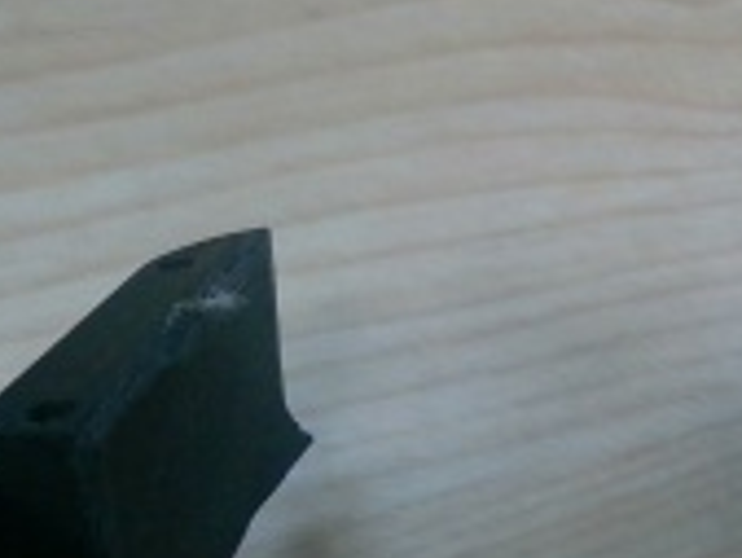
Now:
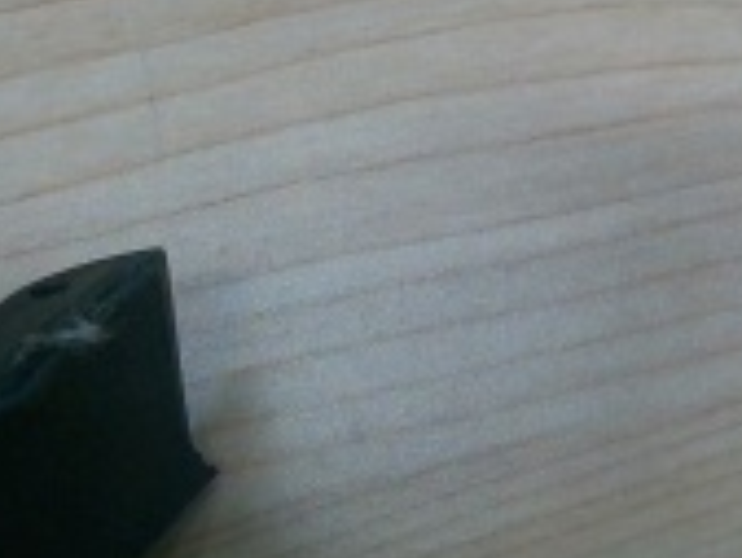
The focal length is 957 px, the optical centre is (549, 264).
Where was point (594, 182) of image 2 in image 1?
[529, 273]
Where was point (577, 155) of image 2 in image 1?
[514, 251]
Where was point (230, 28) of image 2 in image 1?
[216, 148]
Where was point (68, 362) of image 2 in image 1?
on the gripper
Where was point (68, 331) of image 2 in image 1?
on the gripper
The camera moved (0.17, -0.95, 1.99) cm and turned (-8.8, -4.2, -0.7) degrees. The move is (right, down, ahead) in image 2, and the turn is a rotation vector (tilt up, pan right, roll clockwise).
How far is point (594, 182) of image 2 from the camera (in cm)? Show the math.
Match in image 1: (529, 273)
Lens distortion: small
With the camera's turn undone = (529, 273) rotated by (8.8, 4.2, 0.7) degrees = (600, 125)
Disparity in y = 125 - 182 = -57 px
Pixels from centre = 125 - 264 = -139 px
Depth = (focal length · move down - pixels from centre · move ahead) / disparity = (957 · (-0.95) - (-139) · 1.99) / (-57) = (-909.15 - (-276.61)) / (-57) = -632.54 / (-57) = 11.1 cm
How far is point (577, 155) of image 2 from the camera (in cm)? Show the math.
Match in image 1: (514, 251)
Lens distortion: small
With the camera's turn undone = (514, 251) rotated by (8.8, 4.2, 0.7) degrees = (585, 102)
Disparity in y = 102 - 155 = -53 px
Pixels from centre = 102 - 264 = -162 px
Depth = (focal length · move down - pixels from centre · move ahead) / disparity = (957 · (-0.95) - (-162) · 1.99) / (-53) = (-909.15 - (-322.38)) / (-53) = -586.77 / (-53) = 11.1 cm
